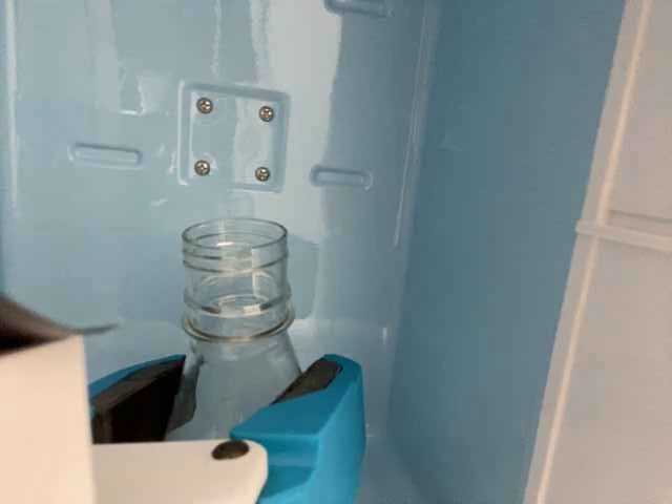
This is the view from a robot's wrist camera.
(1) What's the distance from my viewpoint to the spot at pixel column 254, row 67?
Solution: 0.163 meters.
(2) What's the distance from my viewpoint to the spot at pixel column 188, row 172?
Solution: 0.166 meters.
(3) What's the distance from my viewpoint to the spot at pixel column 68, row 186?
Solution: 0.159 meters.
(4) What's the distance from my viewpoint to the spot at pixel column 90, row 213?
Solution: 0.162 meters.
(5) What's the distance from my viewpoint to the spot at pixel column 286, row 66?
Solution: 0.165 meters.
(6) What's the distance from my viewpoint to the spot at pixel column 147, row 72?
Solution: 0.157 meters.
